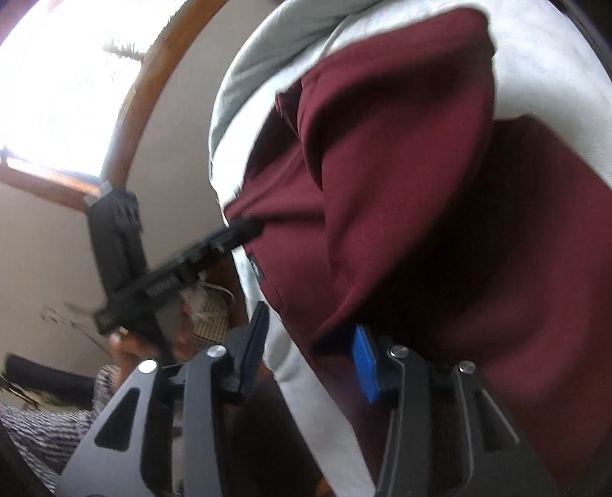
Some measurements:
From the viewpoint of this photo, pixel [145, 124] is 79 centimeters away.
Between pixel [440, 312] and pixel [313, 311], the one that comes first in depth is pixel [440, 312].
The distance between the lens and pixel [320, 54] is 26 centimeters.
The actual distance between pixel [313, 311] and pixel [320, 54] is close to 36 centimeters.
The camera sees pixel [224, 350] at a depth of 8 centimeters.
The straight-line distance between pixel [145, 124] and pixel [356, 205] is 120 centimeters.
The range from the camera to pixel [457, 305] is 9 centimeters.
